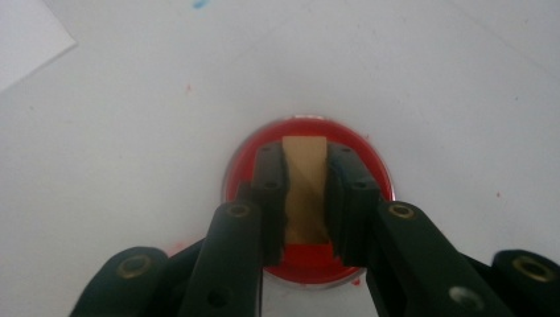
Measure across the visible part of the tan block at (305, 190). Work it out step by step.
Physical size ≈ 3.6 cm
Edges: (304, 136), (307, 244)
Size in the image = √((307 − 304)² + (244 − 136)²) = 108 px
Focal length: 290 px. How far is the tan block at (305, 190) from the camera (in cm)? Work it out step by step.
Distance from the camera = focal length × physical size / size in the image = 290 × 3.6 / 108 = 9.7 cm
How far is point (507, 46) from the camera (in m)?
0.177
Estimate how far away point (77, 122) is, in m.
0.151
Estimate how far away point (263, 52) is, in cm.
16.8
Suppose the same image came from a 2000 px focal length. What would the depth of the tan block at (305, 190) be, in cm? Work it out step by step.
Distance from the camera = focal length × physical size / size in the image = 2000 × 3.6 / 108 = 66.7 cm
